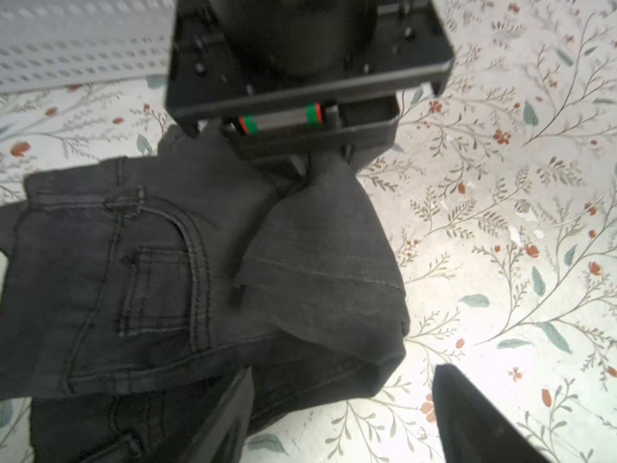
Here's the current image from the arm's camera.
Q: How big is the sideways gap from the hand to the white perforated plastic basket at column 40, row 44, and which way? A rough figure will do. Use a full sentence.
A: Measured sideways from the fingers, the position of the white perforated plastic basket at column 40, row 44 is 24 cm to the left.
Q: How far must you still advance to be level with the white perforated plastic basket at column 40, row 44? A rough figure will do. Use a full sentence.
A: Depth-wise, along the approach, the white perforated plastic basket at column 40, row 44 lies in front of the fingers by 19 cm.
